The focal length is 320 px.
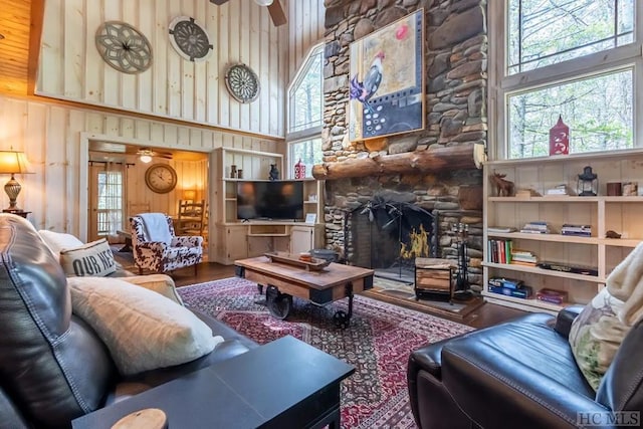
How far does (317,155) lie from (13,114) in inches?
168

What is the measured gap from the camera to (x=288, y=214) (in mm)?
5668

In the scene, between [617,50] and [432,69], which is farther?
[432,69]

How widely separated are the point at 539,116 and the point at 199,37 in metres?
5.13

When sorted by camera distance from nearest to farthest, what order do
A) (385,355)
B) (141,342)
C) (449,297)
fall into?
1. (141,342)
2. (385,355)
3. (449,297)

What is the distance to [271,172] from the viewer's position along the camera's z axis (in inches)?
235

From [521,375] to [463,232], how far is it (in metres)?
2.89

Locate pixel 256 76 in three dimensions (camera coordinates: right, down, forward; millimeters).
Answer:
(-1242, -2638, 6121)

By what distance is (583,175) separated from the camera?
285 centimetres

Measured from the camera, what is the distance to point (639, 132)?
106 inches

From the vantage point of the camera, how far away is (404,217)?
14.3 feet

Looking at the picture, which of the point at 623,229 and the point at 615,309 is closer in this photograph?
the point at 615,309

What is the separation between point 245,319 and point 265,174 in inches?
154

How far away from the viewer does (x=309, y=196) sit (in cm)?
571

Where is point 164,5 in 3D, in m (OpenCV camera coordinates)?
(-2.45, -3.26, 4.98)

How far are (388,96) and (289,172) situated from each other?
275 cm

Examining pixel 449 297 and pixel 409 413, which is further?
pixel 449 297

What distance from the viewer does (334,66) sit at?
16.7 ft

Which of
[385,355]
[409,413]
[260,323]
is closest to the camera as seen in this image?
[409,413]

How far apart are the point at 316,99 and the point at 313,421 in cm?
579

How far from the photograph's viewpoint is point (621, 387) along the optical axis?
800 mm

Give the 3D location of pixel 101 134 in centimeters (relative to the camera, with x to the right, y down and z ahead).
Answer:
(-312, -114, 454)

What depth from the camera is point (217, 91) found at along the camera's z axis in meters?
5.56
